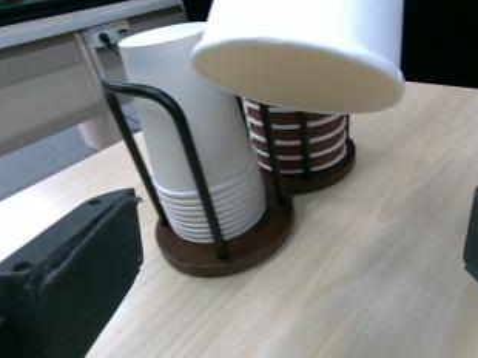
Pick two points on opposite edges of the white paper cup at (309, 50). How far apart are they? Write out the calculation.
Actual span ~ 6.3 cm
Edges: (195, 50), (400, 50)
Apparent span = 400 - 195 = 205 px
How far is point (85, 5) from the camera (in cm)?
92.4
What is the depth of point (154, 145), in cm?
20.1
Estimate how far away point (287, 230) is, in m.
0.239
